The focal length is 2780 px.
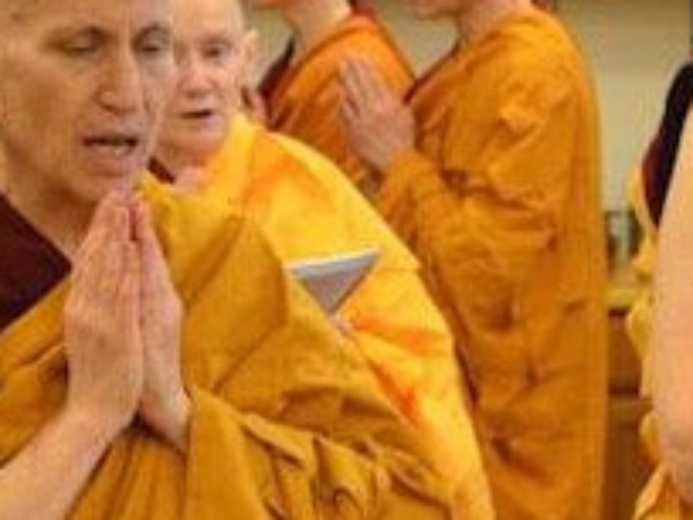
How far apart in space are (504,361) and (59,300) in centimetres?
261

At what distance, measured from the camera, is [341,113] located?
4535 mm

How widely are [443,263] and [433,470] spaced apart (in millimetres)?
2273

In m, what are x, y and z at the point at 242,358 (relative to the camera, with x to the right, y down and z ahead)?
(-0.08, 0.07, 2.10)

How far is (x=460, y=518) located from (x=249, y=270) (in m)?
1.05

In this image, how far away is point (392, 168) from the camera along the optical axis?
4509mm

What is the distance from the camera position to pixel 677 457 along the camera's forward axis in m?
2.16

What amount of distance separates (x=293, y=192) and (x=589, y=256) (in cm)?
157

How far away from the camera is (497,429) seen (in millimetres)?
4606

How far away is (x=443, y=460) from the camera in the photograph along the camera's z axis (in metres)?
2.99

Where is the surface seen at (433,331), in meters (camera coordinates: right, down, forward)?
(0.10, 0.08, 3.10)

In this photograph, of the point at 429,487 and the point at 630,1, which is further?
the point at 630,1

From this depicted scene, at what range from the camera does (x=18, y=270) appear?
2.03 meters

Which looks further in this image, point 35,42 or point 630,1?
point 630,1

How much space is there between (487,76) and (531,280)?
0.35 meters

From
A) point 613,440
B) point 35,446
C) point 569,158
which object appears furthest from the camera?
point 613,440

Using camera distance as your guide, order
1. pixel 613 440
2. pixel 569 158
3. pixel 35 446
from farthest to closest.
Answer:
pixel 613 440
pixel 569 158
pixel 35 446

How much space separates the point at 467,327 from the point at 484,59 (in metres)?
0.45

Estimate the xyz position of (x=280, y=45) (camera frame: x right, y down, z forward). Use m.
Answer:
(-0.15, -0.47, 6.17)

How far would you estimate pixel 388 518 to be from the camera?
2147 mm

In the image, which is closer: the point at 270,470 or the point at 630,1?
the point at 270,470

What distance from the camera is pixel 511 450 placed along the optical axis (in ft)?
15.1

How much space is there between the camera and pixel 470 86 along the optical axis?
4607mm
